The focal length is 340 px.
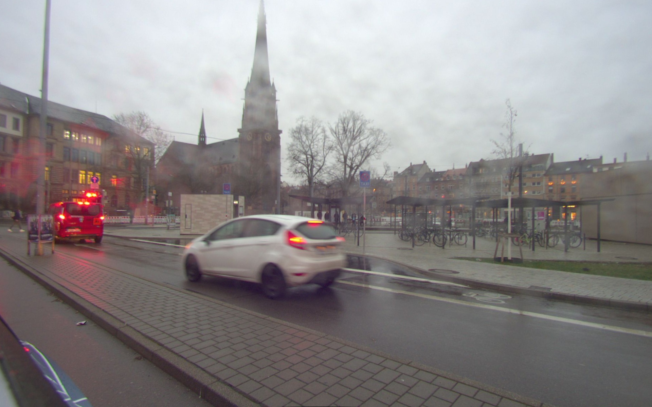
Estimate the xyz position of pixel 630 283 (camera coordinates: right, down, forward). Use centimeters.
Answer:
(706, 180, 773)

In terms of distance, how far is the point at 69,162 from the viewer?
70.9 m

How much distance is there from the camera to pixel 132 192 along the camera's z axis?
236 ft

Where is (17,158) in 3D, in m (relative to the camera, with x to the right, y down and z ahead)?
(-55.90, -7.81, 62.47)

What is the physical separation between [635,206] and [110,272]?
26.7 meters

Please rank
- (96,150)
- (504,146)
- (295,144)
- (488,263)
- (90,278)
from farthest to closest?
(96,150) → (295,144) → (504,146) → (488,263) → (90,278)

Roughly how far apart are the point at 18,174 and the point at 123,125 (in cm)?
2018

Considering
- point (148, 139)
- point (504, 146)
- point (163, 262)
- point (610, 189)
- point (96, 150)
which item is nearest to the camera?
point (163, 262)

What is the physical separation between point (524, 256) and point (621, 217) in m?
12.2

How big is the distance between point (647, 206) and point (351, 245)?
73.5ft

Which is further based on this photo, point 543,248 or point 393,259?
point 543,248

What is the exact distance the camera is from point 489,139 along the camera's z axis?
12.6 m

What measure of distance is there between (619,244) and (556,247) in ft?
16.8

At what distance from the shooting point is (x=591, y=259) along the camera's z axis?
13829 millimetres

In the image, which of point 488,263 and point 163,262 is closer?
point 163,262

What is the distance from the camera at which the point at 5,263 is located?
32.5 ft

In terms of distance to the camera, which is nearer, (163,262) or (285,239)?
(285,239)

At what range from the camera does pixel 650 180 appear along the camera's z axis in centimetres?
1910

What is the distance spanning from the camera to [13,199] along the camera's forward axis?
193 feet

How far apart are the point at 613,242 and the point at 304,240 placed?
78.0ft

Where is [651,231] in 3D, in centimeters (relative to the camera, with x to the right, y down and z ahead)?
(1849, 158, 1895)

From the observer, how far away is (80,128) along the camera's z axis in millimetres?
72446

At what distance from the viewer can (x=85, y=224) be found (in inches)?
644
